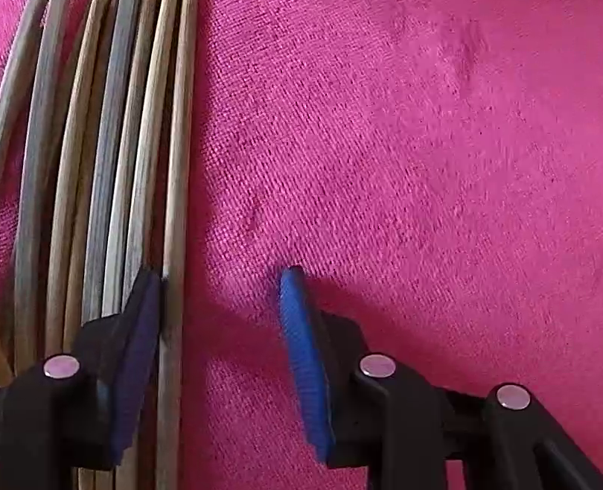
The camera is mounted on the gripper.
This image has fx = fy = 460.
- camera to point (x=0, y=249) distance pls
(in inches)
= 4.9
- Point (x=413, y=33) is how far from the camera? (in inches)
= 5.4
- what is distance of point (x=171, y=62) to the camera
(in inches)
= 5.1
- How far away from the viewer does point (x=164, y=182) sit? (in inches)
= 5.1
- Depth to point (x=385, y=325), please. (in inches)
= 5.1
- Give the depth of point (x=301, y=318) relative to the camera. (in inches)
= 4.0
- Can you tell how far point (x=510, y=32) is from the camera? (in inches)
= 5.4
